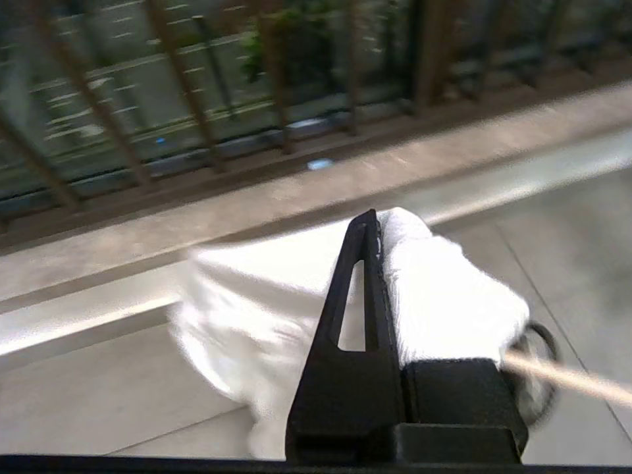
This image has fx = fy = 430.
[request] How much larger is the depth of pixel [581, 240] than that of pixel [49, 246] (centimeters)? Just the number.
[reply] 19.7
[request] Which is farther away in this picture, pixel [26, 60] or pixel [589, 413]?
[reply] pixel [589, 413]
[request] distance camera pixel [56, 232]
Report lengths in centimeters. Just the number.
[reply] 78.8
